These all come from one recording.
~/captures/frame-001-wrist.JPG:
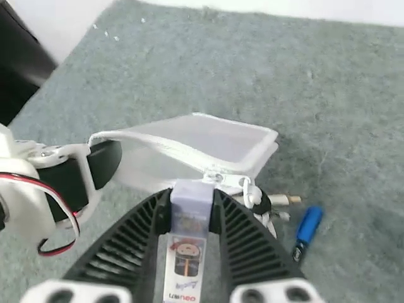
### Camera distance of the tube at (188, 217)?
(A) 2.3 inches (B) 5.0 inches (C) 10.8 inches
B

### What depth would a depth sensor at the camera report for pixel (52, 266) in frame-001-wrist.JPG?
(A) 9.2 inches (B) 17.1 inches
B

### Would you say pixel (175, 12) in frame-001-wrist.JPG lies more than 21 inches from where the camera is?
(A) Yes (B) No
A

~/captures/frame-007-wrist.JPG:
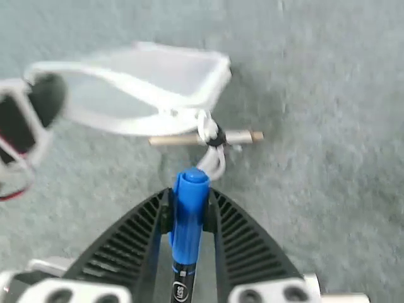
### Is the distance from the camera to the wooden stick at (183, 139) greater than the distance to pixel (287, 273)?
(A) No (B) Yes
B

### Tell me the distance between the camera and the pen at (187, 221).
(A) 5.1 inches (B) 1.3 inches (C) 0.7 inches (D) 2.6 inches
A

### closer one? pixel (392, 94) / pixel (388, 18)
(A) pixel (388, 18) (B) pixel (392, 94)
B

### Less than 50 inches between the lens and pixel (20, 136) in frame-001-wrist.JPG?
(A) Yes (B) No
A

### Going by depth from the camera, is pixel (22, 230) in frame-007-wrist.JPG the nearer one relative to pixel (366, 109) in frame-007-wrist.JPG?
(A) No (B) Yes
A

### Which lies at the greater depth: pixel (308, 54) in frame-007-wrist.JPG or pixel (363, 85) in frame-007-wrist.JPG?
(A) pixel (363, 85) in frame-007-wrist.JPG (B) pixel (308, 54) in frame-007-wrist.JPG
B

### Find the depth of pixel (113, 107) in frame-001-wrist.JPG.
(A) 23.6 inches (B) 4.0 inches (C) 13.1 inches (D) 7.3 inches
A

